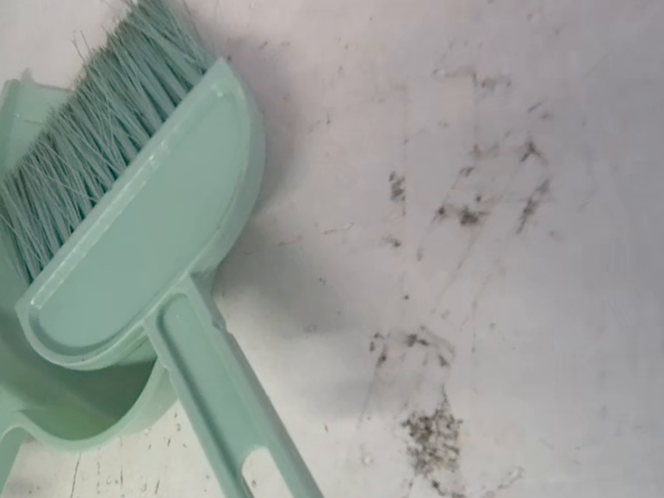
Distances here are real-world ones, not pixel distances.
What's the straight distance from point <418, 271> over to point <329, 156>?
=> 4.5 centimeters.
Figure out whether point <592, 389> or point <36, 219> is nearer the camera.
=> Point <592, 389>.
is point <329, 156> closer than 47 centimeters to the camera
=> Yes.
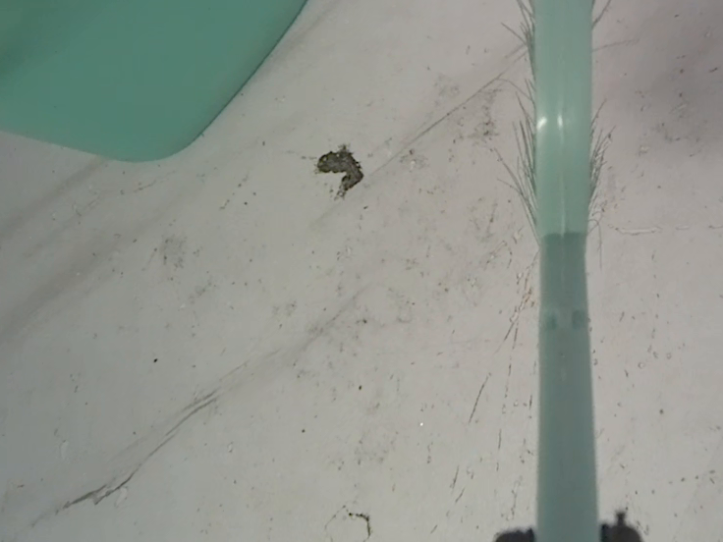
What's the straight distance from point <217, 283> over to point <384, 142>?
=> 12.4 centimeters.
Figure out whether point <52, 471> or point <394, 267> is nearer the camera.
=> Point <394, 267>.
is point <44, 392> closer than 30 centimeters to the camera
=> No.
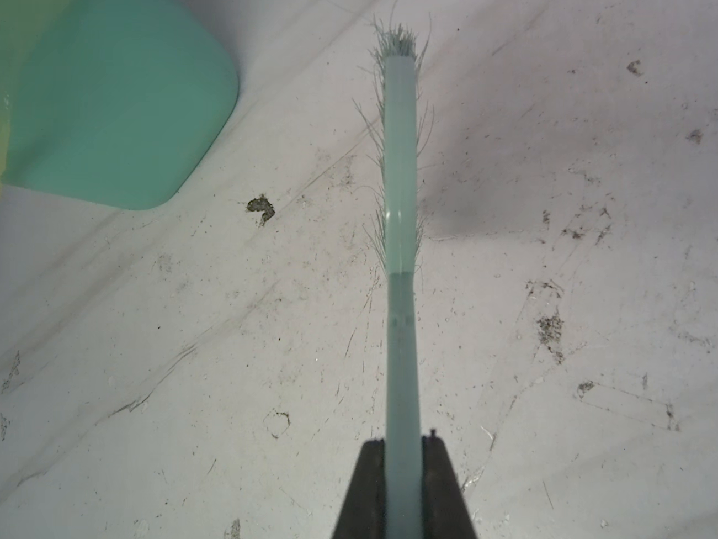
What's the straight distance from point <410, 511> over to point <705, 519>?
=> 21.7 centimeters.
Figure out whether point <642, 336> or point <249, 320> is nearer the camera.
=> Point <642, 336>.
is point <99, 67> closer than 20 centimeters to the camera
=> No.
